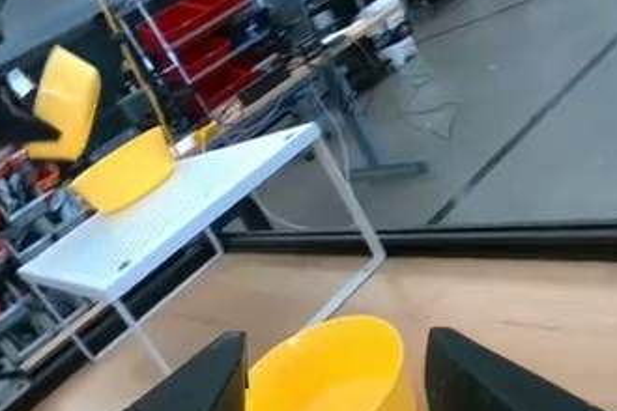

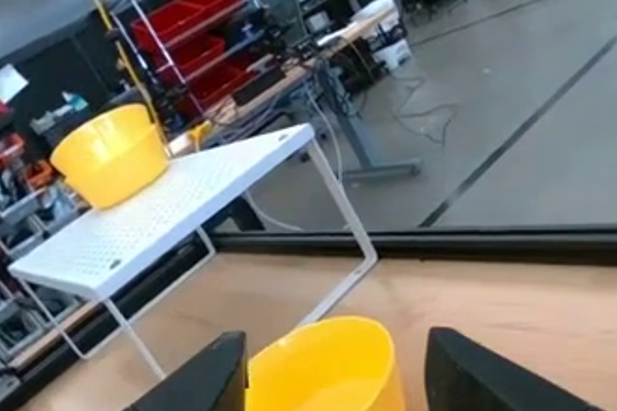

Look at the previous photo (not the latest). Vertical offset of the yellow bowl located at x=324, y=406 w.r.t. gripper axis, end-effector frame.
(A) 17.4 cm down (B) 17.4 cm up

A

